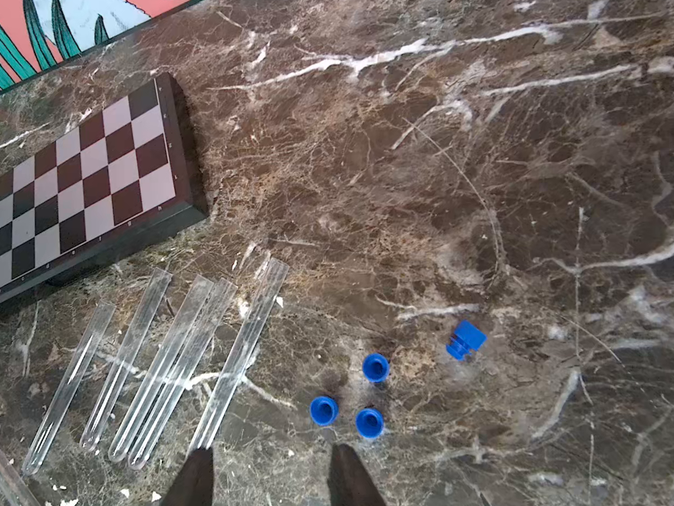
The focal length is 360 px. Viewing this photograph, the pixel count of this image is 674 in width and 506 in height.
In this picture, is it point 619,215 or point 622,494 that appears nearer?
point 622,494

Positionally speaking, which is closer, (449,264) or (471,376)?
(471,376)

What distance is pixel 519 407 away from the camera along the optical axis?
9.06 inches

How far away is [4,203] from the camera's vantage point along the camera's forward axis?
32.7 cm

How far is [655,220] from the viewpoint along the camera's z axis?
0.246 meters

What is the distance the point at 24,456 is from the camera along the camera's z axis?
0.275 metres

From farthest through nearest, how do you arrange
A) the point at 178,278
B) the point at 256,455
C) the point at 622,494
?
the point at 178,278
the point at 256,455
the point at 622,494

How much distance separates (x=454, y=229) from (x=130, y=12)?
1.483 feet

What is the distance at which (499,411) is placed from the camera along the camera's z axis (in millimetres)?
231

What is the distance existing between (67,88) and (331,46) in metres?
0.332

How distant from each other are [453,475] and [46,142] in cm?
50.4

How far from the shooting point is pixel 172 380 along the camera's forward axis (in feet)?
0.883

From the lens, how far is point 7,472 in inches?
10.77

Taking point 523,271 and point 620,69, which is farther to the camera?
point 620,69

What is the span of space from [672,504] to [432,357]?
0.118m

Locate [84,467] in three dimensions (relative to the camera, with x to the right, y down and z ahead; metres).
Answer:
(-0.208, 0.166, 0.263)

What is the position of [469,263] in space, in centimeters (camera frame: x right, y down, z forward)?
(8.2, 0.6, 25.7)

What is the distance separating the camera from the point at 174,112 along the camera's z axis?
309mm

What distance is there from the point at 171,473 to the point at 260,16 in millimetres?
389

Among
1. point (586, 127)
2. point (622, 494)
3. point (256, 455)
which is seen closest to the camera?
point (622, 494)

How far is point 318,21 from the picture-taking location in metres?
0.337

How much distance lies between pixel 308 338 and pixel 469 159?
6.36 inches

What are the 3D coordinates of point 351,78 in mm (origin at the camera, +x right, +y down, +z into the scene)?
(9, -136, 314)
